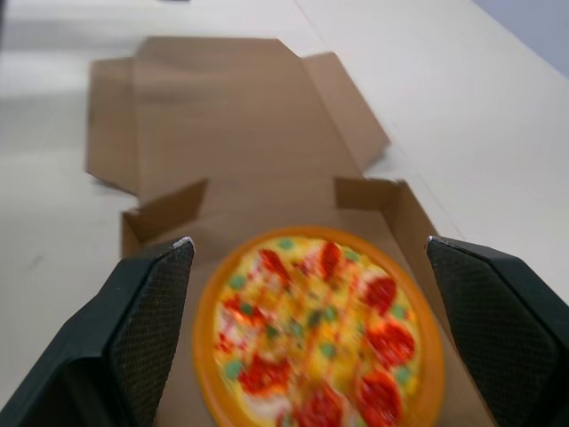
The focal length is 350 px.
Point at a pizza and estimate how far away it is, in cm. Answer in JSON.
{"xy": [316, 338], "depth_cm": 22.3}
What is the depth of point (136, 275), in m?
0.07
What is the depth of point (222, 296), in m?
0.23
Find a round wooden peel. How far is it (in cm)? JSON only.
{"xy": [421, 413], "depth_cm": 20.4}
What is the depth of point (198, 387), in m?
0.22
